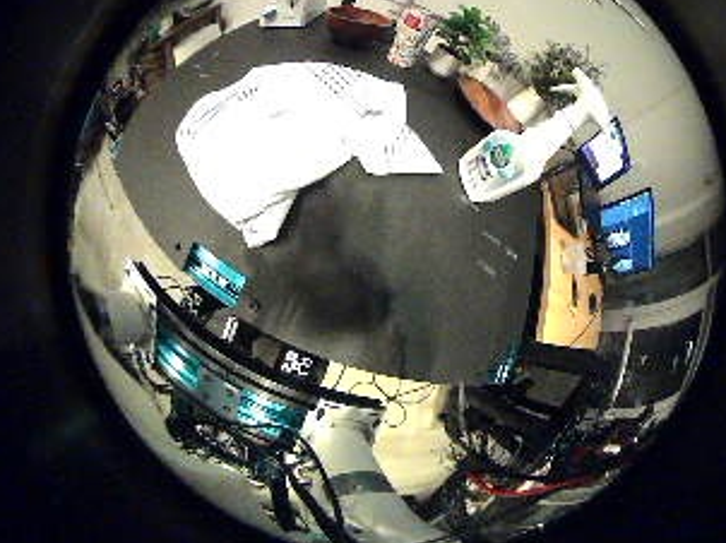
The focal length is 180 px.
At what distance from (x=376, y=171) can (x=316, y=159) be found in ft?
0.29

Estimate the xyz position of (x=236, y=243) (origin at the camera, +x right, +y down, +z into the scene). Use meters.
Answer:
(-0.161, -0.027, 0.207)

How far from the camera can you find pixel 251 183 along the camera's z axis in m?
0.19

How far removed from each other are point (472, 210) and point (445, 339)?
238 millimetres

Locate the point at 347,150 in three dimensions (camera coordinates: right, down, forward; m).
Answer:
(-0.029, -0.171, 0.224)

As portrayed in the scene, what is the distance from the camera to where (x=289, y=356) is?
0.34 meters

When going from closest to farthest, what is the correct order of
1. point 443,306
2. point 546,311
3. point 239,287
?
point 239,287, point 443,306, point 546,311

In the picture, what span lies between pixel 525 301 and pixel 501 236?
0.560 feet

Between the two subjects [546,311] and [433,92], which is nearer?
[433,92]

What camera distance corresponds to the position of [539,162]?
141mm

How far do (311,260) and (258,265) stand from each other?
0.07m

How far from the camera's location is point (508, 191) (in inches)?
8.31

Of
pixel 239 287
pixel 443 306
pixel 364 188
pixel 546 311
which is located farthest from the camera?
pixel 546 311

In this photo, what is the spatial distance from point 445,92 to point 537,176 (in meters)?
0.37

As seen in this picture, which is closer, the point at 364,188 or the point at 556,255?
the point at 364,188

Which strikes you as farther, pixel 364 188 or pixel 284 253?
pixel 364 188

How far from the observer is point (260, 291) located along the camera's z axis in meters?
0.21

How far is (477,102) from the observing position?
0.906ft

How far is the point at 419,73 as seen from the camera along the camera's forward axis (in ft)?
0.91

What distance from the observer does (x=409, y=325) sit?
25.2cm

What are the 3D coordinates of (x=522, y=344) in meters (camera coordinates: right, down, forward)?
(0.658, 0.365, 0.581)

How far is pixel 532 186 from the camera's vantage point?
13.90 inches

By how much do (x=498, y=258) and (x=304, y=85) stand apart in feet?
1.52
